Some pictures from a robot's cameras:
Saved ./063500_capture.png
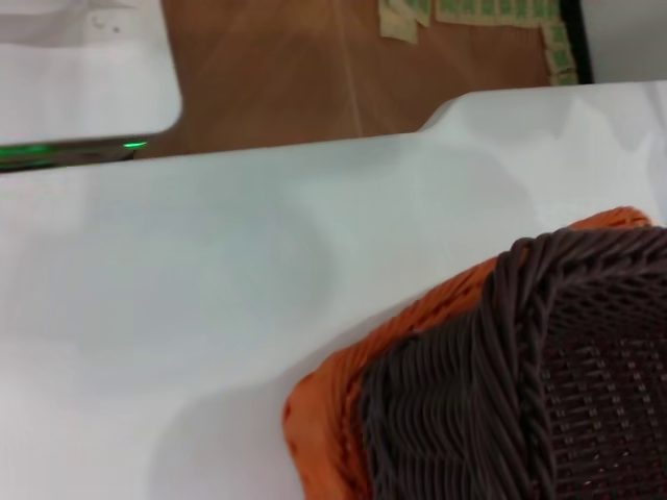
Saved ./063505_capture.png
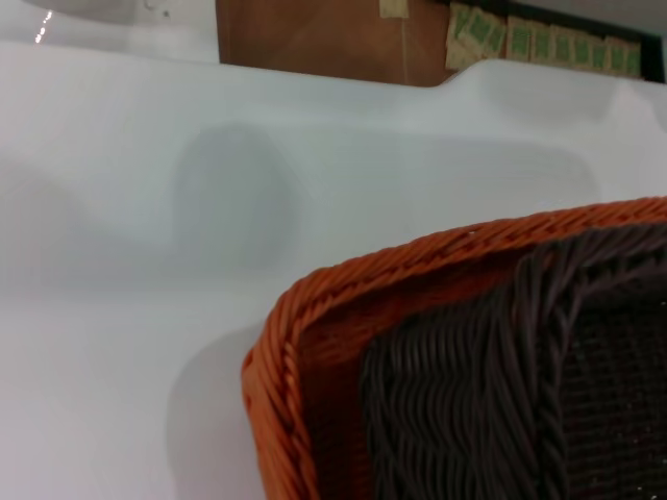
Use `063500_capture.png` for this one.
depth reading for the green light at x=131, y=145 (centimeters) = 85.0
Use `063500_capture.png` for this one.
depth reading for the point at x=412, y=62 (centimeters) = 142.7
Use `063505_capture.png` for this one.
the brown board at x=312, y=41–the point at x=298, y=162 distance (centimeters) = 92.9
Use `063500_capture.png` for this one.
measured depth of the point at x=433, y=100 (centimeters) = 145.2
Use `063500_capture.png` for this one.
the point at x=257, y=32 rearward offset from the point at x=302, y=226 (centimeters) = 83.5
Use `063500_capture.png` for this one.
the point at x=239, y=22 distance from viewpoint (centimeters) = 118.8
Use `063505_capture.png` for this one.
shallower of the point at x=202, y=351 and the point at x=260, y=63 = point at x=202, y=351
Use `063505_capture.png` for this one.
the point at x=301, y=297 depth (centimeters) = 25.3
